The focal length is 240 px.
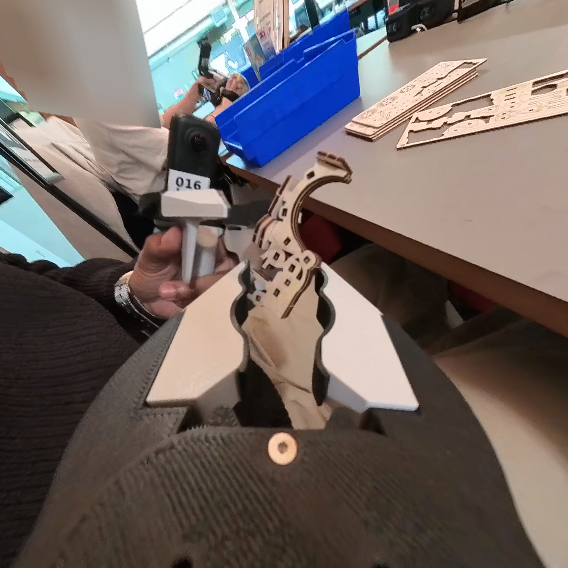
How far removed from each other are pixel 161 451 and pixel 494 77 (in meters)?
0.505

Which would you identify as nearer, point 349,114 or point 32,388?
point 32,388

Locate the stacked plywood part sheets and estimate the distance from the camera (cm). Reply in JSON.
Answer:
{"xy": [415, 95], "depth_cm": 36.2}

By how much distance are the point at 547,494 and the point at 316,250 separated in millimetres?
962

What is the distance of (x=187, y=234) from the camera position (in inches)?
5.83

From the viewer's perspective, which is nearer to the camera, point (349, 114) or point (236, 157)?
point (349, 114)

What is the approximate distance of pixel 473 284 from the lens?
7.12 inches

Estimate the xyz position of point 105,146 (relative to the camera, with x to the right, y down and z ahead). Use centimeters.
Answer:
(-65.3, -50.2, 87.2)

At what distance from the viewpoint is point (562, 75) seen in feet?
0.829

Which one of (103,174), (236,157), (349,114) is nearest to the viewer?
(349,114)

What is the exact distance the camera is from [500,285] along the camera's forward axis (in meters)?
0.162

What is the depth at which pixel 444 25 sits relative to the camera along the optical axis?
0.549 metres

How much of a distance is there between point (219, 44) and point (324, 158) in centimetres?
623.1

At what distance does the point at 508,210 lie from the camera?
0.185 m

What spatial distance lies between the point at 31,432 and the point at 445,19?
1.003 metres

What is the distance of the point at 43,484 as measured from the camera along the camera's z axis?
5.17 inches

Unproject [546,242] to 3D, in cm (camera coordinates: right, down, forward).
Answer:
(17.4, -2.7, 15.7)

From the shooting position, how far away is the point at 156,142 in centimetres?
88.7
